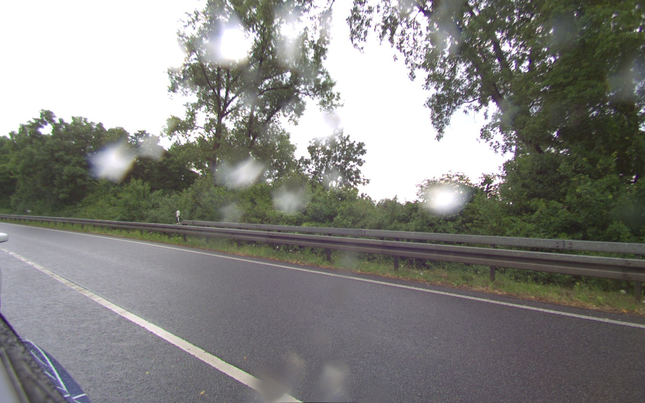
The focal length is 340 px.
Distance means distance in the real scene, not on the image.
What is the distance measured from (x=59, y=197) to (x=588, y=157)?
43175 mm

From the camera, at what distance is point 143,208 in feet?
64.8

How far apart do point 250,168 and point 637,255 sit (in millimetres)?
29872

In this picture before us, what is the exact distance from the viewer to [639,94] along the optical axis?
7.50m

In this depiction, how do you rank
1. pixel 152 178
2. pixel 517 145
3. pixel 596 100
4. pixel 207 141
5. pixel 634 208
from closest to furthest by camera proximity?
pixel 634 208 < pixel 596 100 < pixel 517 145 < pixel 152 178 < pixel 207 141

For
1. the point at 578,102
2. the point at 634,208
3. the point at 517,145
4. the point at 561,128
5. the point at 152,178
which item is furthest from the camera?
the point at 152,178

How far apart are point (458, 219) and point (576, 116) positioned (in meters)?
3.96

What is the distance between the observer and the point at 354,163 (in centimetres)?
4098

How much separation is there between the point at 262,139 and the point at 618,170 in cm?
2880

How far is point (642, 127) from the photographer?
6784mm

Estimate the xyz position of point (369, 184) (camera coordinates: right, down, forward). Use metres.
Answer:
(6.37, -1.89, 41.31)

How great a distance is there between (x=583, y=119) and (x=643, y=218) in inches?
121

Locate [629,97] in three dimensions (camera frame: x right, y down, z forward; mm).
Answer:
(6297, -2015, 6759)

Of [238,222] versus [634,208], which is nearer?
[634,208]

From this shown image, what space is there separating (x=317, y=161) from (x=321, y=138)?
129 inches

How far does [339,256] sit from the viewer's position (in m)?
10.1

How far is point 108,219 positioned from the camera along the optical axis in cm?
2054

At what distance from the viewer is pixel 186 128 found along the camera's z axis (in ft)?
104

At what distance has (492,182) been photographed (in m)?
10.8

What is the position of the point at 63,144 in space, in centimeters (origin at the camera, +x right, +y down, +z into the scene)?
(-2421, -515, 3203)

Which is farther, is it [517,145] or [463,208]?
[517,145]

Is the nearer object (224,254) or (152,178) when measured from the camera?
(224,254)

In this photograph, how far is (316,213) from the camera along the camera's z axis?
11.6 metres
